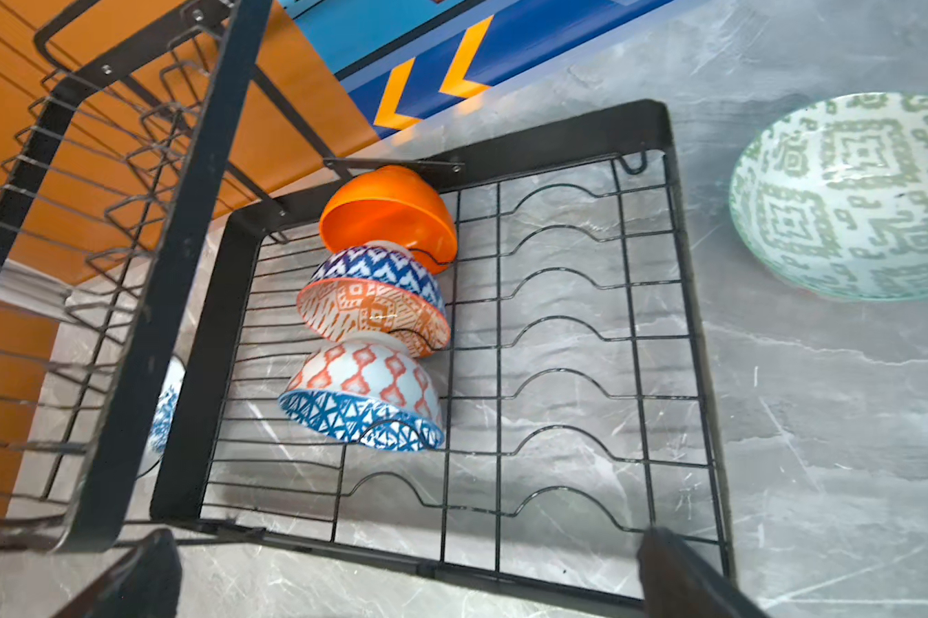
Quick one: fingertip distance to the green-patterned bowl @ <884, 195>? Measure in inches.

Around 13.9 inches.

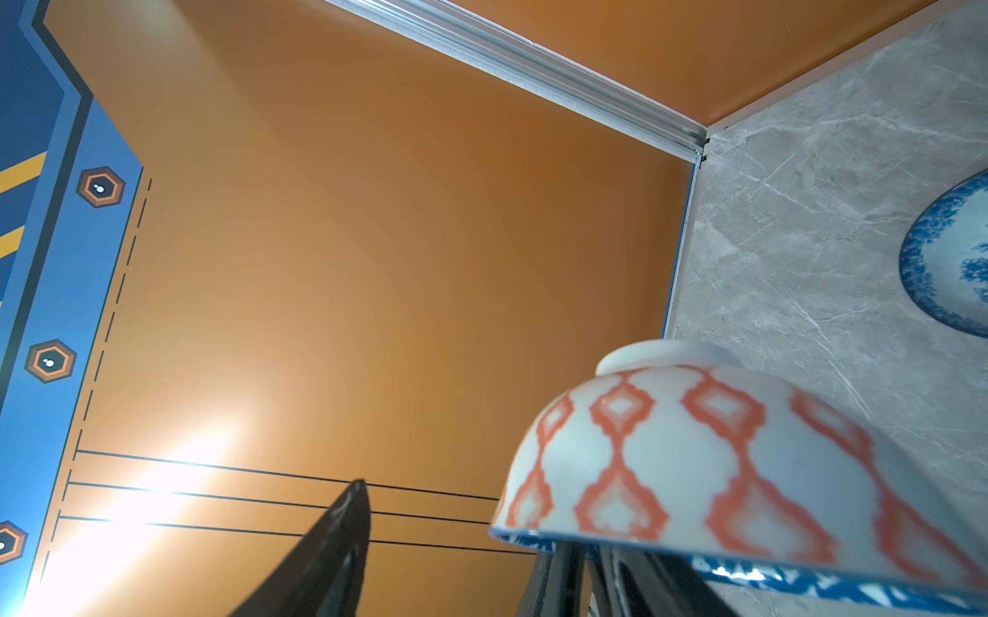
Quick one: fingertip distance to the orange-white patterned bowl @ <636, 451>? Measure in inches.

Around 1.8 inches.

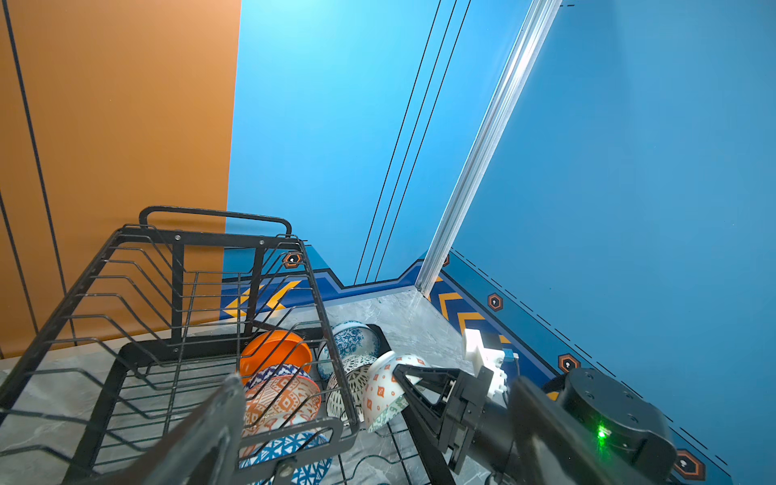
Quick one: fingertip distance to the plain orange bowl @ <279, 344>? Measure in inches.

Around 13.9 inches.

